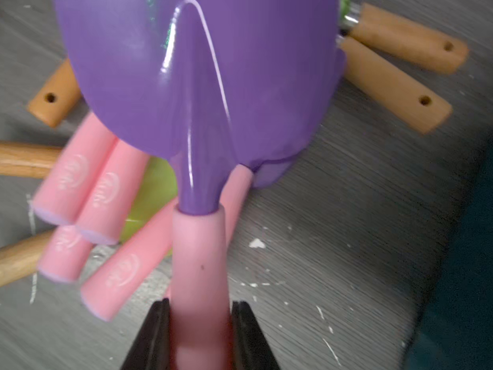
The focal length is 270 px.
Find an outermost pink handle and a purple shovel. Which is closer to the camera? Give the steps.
Outermost pink handle: at (60, 197), depth ≈ 14.4 cm
Purple shovel: at (197, 12), depth ≈ 6.9 cm
Depths: 6.9 < 14.4
Closer: purple shovel
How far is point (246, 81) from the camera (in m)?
0.075
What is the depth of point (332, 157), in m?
0.201
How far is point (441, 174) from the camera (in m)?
0.197
